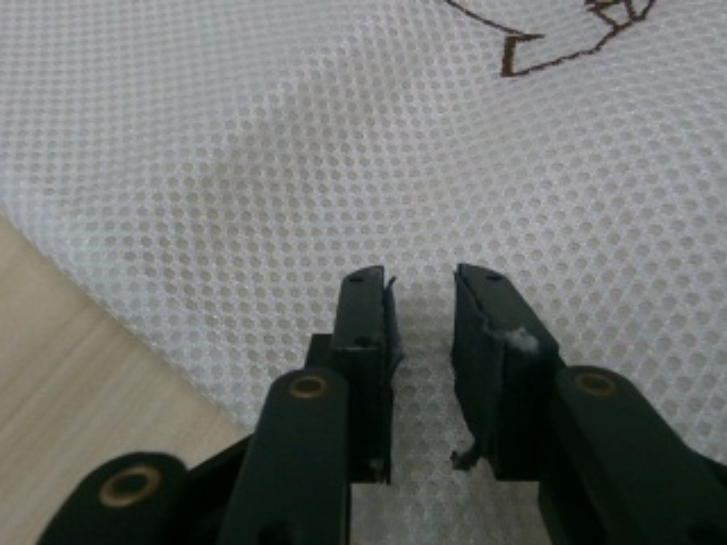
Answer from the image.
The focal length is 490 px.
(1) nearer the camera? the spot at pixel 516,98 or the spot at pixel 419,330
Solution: the spot at pixel 419,330
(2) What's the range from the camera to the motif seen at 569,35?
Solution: 148mm
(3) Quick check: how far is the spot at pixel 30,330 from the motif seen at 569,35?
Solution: 173mm
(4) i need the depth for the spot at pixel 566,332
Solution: 98mm
